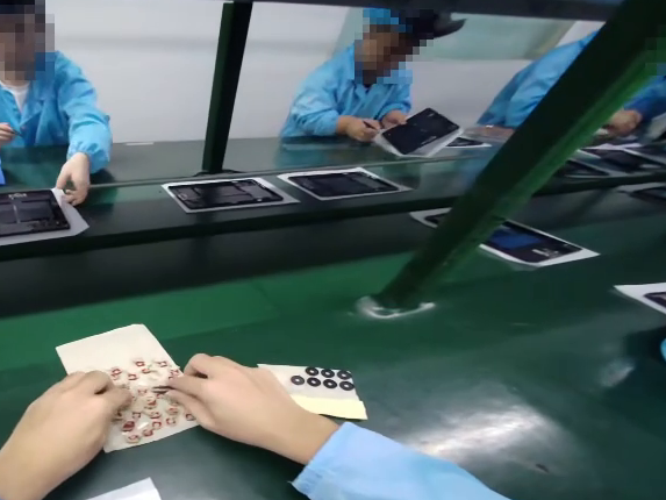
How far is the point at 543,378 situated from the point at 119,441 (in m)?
0.530

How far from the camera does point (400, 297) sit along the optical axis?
624 mm

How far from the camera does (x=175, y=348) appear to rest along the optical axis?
412mm

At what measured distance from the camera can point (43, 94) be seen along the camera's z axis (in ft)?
2.976

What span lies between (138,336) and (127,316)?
0.176 feet

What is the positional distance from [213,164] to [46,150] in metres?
0.566

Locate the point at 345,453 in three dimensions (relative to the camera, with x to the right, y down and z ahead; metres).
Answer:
(0.017, 0.208, 0.286)

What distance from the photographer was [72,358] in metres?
0.345

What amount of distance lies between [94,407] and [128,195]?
3.135ft

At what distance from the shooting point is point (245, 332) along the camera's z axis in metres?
0.480

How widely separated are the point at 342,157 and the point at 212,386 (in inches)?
57.30

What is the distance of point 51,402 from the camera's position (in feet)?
0.732

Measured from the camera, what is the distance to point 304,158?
1.468 m

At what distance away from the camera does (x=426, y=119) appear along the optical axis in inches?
65.71

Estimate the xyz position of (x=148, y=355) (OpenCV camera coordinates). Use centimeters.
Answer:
(-20.3, 16.0, 38.5)

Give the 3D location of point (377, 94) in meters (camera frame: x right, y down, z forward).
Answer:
(0.108, -0.701, 1.670)

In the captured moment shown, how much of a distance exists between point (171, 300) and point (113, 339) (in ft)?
0.426

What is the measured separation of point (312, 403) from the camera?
0.402 meters
